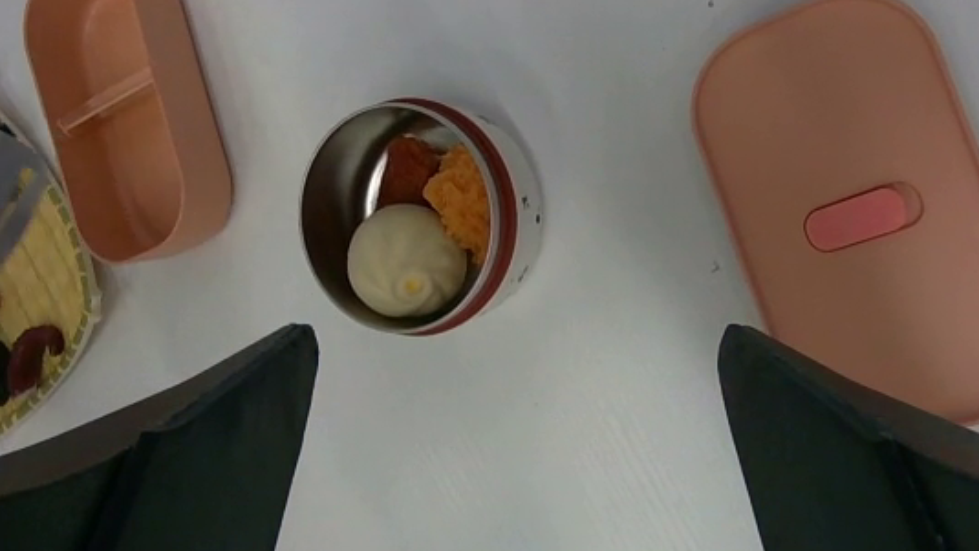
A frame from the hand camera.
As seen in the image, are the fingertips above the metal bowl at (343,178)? no
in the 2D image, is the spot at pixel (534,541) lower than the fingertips yes
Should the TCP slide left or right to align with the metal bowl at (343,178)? left
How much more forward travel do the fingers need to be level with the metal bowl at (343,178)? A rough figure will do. 190 millimeters
